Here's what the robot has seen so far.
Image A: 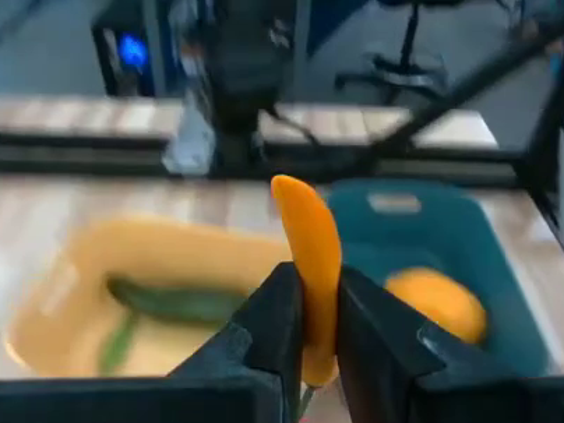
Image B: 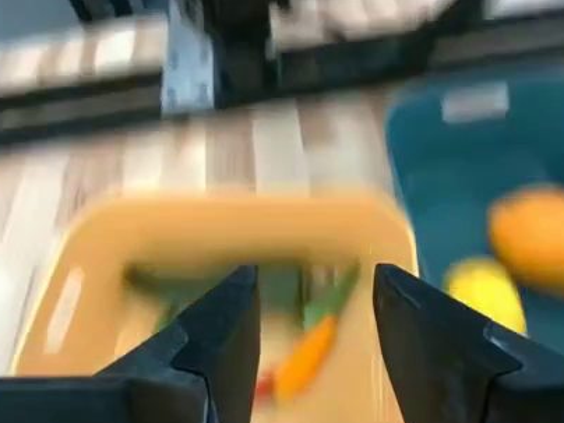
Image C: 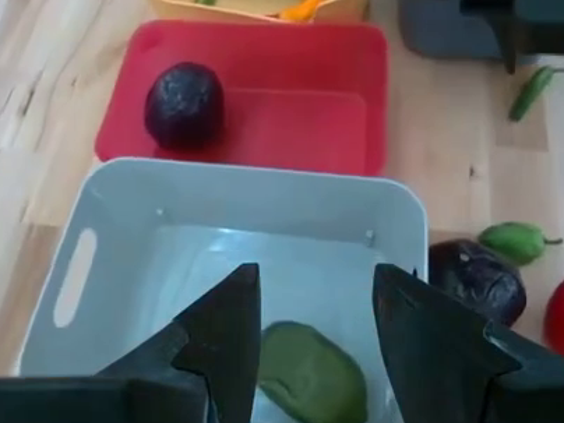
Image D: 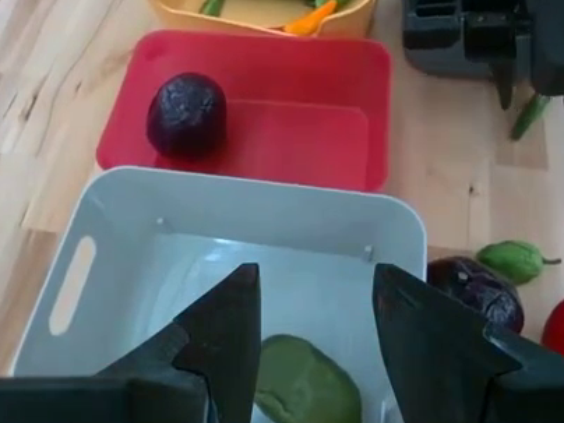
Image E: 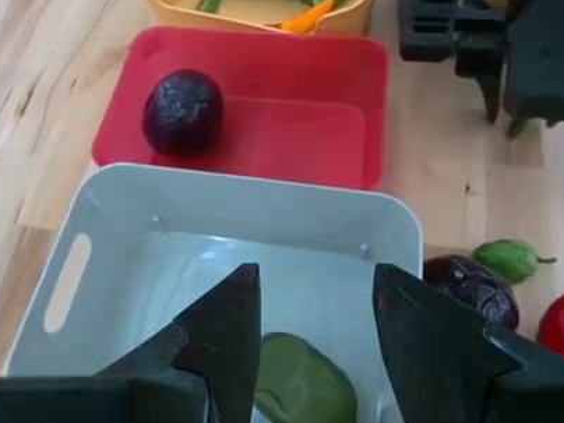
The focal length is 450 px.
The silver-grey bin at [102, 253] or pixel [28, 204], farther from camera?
Probably pixel [28, 204].
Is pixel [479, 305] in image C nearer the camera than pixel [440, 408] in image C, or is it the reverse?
That's pixel [440, 408] in image C.
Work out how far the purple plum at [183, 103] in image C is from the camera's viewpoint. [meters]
Roughly 0.314 m.
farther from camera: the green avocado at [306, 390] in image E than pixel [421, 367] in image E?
Yes
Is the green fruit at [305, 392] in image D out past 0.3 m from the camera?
No
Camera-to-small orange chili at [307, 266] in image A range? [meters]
About 0.101 m from the camera.
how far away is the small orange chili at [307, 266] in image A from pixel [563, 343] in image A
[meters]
About 0.395 m apart.
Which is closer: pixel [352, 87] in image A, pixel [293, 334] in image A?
pixel [293, 334] in image A
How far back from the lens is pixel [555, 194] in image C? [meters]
Its depth is about 0.322 m.
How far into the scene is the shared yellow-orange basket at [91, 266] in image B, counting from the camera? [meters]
I'd estimate 0.285 m.
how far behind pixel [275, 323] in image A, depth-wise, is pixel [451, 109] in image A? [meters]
The gap is 0.411 m.
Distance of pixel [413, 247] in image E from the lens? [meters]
Maybe 0.238 m.
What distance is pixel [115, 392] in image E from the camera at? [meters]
I'd estimate 0.035 m.
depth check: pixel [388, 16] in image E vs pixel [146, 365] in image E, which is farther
I think pixel [388, 16] in image E.
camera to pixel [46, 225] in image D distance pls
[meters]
It's roughly 0.342 m from the lens.
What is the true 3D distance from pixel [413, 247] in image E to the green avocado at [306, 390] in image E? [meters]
Approximately 0.093 m.
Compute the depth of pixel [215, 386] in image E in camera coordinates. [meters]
0.063 m from the camera.
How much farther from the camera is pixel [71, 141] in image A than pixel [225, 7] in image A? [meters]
The gap is 0.140 m.
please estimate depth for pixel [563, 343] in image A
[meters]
0.397 m.
